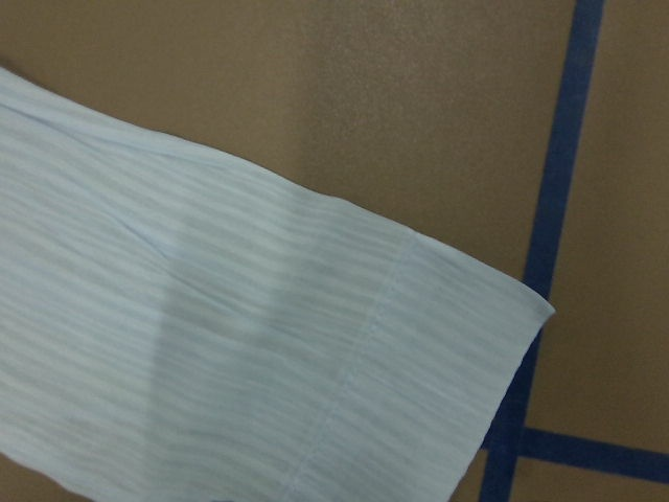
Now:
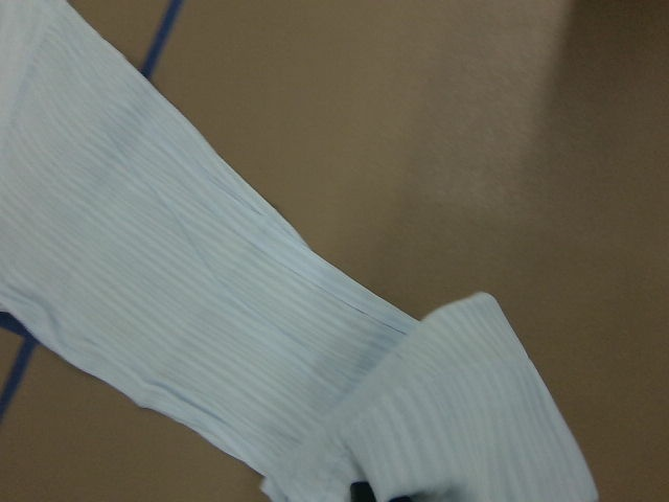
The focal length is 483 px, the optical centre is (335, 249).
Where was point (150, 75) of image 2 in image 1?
out of view
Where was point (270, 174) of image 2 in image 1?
out of view
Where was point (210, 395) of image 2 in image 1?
out of view
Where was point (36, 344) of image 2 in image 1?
out of view
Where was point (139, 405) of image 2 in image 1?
out of view
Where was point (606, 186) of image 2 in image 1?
out of view
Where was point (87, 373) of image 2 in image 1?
out of view
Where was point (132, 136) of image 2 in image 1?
out of view
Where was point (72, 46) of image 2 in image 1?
out of view
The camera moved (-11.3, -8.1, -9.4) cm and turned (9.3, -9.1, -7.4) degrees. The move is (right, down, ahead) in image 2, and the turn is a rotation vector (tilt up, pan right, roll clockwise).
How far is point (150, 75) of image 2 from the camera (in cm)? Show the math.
In image 1: out of view, so can't triangulate
Depth by eye ≈ 33.8 cm
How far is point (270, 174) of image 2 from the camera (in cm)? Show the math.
In image 1: out of view, so can't triangulate
Depth by eye ≈ 31.2 cm
